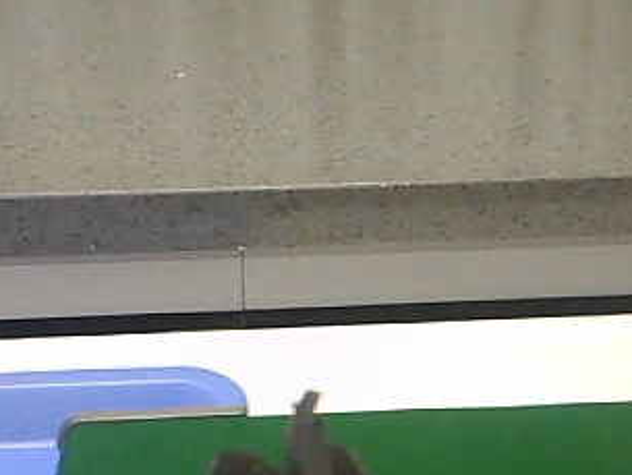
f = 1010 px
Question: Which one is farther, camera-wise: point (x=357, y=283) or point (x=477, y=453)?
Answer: Point (x=357, y=283)

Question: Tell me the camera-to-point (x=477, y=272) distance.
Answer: 609 millimeters

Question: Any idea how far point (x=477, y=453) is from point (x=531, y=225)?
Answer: 215 millimeters

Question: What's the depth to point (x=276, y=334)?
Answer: 611 millimeters

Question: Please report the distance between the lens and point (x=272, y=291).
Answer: 609 millimeters

